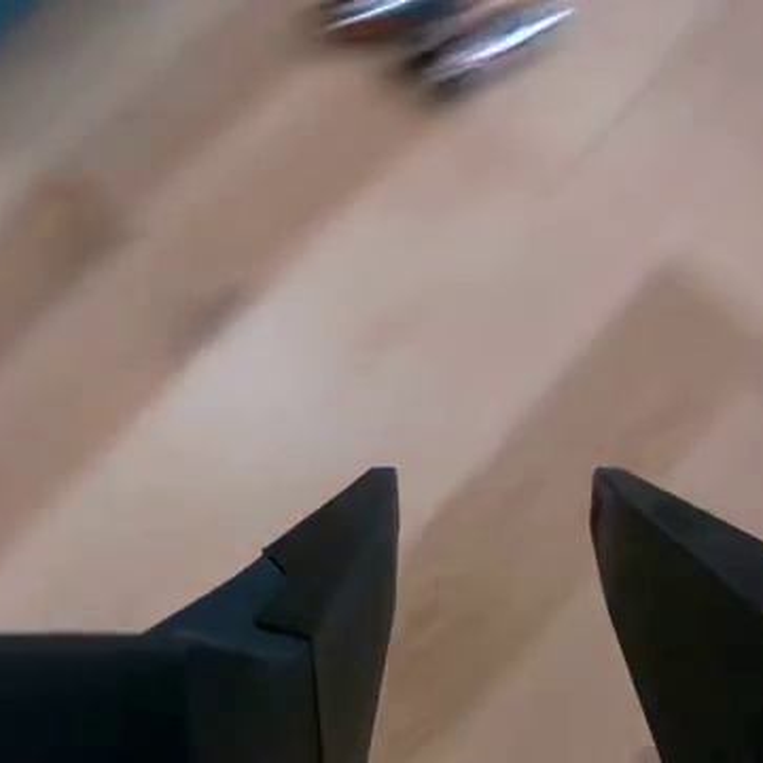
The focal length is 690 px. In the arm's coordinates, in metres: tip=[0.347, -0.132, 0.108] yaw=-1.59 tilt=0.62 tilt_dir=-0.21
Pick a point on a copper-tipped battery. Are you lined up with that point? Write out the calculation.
Copper-tipped battery: pixel (490, 43)
Going straight down, the gripper lands at: (417, 538)
Gap right in the picture ≈ 0.021 m
Gap up in the picture ≈ 0.156 m
Picture right, in the arm's axes = (cos(yaw), sin(yaw)) = (cos(-1.59), sin(-1.59)) = (-0.019, -1.000)
Picture up, in the arm's axes = (-sin(yaw), cos(yaw)) = (1.000, -0.019)
Move = gap right × picture right + gap up × picture up = 0.021 × (-0.019, -1.000) + 0.156 × (1.000, -0.019) = (0.156, -0.024) m
Goal = tip + move = (0.347, -0.132) + (0.156, -0.024) = (0.503, -0.156) m
Distance to move = √(0.156² + (-0.024)²) = 0.158 m
Lined up (within 0.02 m)? 0.158 ≥ 0.02, so no
